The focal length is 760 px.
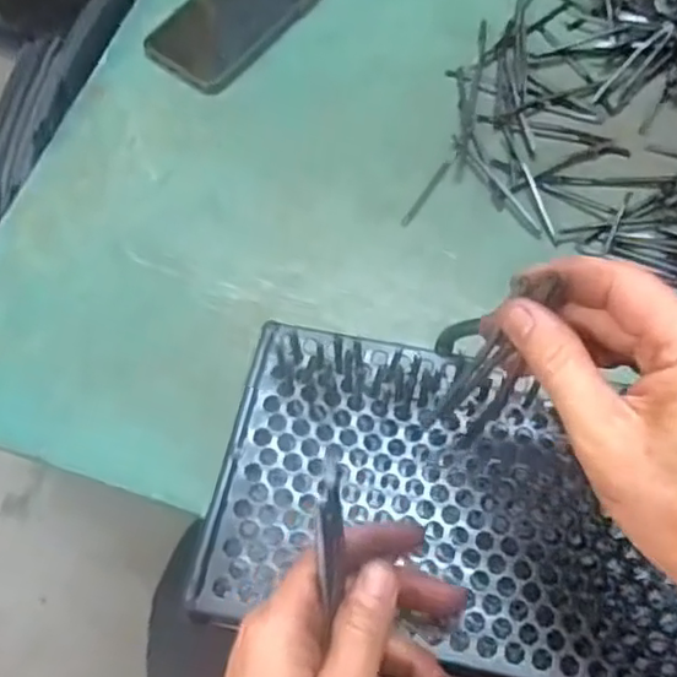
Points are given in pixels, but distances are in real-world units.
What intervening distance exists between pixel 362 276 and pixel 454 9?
0.248 meters

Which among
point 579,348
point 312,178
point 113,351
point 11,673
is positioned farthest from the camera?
point 11,673

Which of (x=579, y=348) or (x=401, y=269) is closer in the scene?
(x=579, y=348)

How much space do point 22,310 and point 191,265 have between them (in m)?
0.111

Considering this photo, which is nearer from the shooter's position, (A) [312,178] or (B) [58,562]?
(A) [312,178]

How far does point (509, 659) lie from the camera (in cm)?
40.7

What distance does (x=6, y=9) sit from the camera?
1382 millimetres

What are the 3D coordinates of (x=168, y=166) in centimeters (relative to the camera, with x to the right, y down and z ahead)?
(-12.0, -12.2, 53.9)

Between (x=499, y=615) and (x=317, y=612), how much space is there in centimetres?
17.1

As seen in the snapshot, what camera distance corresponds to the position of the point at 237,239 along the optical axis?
516 millimetres

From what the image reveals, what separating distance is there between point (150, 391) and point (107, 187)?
0.521 feet

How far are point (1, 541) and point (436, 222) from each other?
82.7 cm

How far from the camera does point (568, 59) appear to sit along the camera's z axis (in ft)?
1.862

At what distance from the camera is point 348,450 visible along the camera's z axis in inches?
14.43

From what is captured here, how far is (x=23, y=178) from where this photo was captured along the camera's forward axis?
54.5cm

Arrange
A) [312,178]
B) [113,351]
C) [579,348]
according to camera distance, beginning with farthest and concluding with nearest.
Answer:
[312,178] > [113,351] > [579,348]

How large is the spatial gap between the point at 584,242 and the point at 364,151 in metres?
0.164

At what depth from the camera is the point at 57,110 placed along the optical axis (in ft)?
1.828

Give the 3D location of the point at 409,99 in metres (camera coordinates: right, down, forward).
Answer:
(0.052, -0.176, 0.558)

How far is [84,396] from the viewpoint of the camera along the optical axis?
0.470 metres

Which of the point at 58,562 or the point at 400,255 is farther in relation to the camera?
the point at 58,562

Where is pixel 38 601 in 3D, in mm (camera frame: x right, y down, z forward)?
(-400, 351, 1034)

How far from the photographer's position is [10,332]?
0.487 meters
